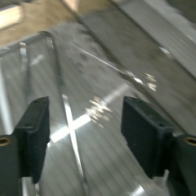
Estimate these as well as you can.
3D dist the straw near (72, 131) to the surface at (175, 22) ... 26.5 centimeters
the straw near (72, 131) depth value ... 20.6 centimeters
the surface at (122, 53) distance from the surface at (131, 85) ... 8.1 centimeters
